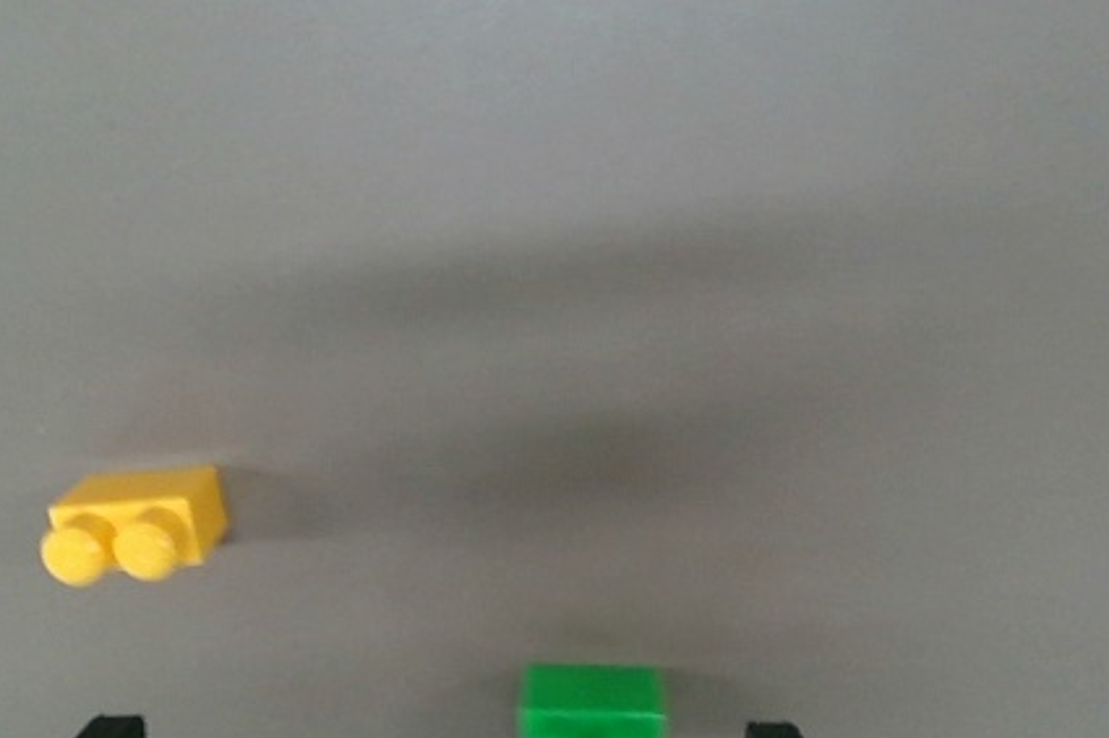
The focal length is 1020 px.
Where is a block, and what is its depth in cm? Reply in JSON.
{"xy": [150, 525], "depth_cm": 41.3}
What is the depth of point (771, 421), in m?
0.442
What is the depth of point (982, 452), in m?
0.442
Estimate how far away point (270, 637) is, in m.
0.483
